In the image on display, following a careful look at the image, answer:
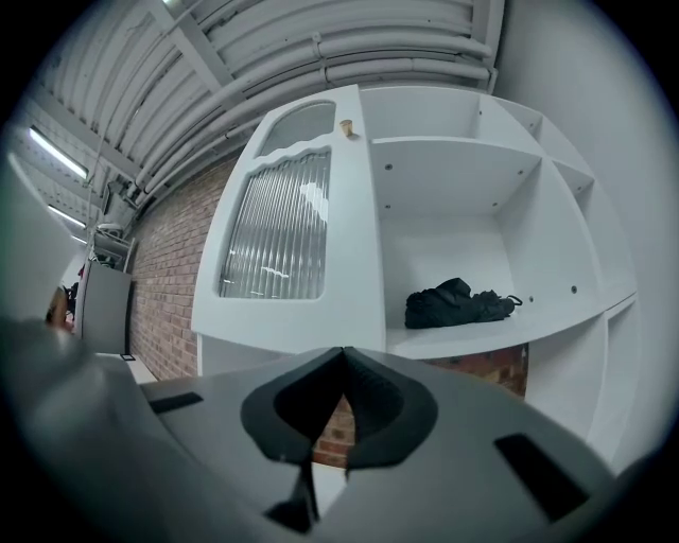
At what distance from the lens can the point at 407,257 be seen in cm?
40.0

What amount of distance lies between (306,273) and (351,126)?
25.1cm

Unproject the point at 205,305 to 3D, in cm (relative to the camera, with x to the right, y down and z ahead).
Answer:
(-21.4, 5.6, 20.2)

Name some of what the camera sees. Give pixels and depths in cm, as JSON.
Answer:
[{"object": "white cabinet door", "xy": [283, 229], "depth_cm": 21.4}, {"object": "small wooden knob", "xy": [347, 127], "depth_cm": 21.1}]

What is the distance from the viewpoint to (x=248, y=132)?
3.046ft

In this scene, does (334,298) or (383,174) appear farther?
(383,174)

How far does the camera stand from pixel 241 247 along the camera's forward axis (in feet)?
0.74

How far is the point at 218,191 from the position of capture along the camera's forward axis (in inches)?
33.75

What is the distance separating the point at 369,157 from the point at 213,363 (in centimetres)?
42.5

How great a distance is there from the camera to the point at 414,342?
0.17 m

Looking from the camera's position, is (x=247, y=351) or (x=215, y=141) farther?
(x=215, y=141)

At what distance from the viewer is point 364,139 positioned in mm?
212

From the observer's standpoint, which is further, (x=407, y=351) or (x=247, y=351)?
(x=247, y=351)

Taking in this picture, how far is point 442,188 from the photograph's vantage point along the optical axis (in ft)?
1.03

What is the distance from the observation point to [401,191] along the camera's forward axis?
340 millimetres

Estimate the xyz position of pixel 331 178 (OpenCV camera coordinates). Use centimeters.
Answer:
(-1.5, -12.7, 20.3)

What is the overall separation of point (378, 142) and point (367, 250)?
0.700 feet
